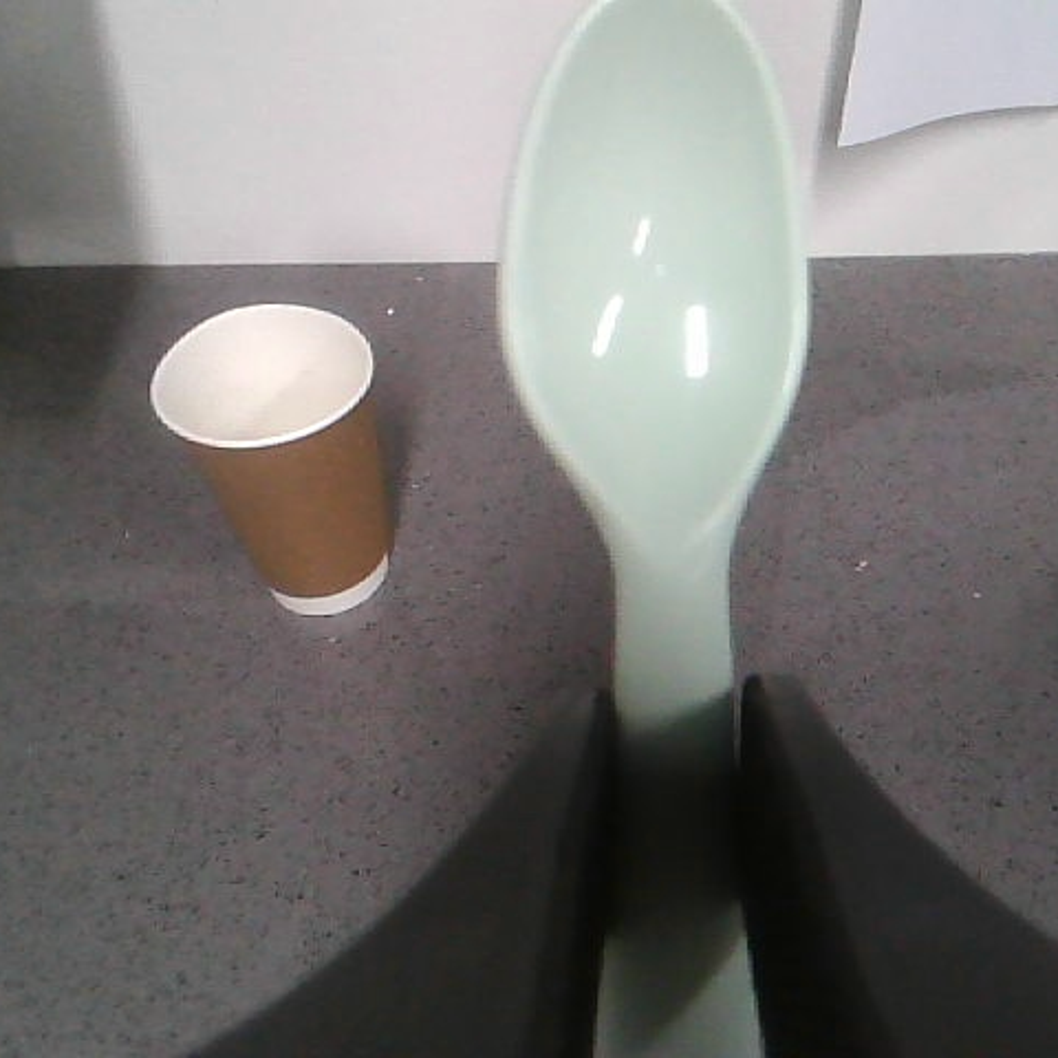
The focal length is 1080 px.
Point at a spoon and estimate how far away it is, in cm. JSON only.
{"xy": [653, 281], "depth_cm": 14.3}
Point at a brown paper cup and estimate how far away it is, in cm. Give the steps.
Position in the image: (265, 386)
Opposite edges: (222, 315), (385, 569)
Size in the image = sqrt((385 - 222)^2 + (569 - 315)^2) = 302 px
Actual size: about 13.9 cm
Distance = focal length * actual size / size in the image = 1080 * 13.9 / 302 = 49.7 cm
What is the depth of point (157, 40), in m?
0.620
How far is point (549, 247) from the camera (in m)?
0.142
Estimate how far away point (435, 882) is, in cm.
7.9
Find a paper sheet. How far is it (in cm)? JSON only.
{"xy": [931, 60], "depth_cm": 60.7}
